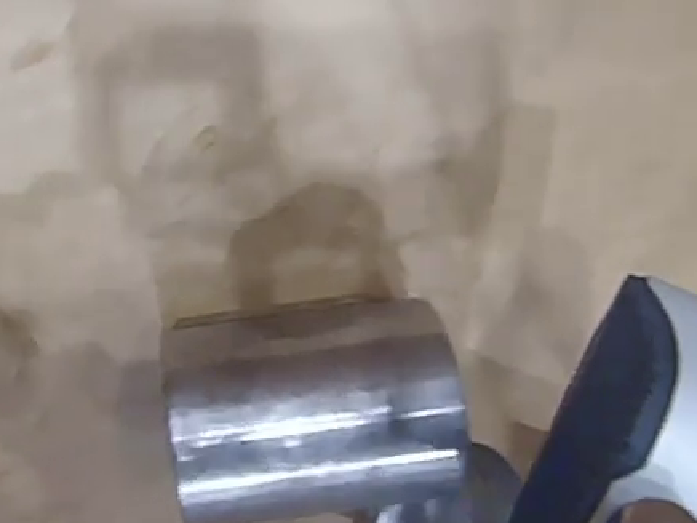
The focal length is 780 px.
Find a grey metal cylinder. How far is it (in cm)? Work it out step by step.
Pixel: (299, 411)
Edges: (167, 427), (463, 393)
Size in the image = sqrt((463 - 167)**2 + (427 - 393)**2) = 298 px
Real size ~ 5.1 cm
Distance from the camera = focal length * real size / size in the image = 780 * 5.1 / 298 = 13.3 cm
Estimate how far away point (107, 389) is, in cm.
16.9
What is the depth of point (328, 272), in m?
0.161
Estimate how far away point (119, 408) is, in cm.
17.1
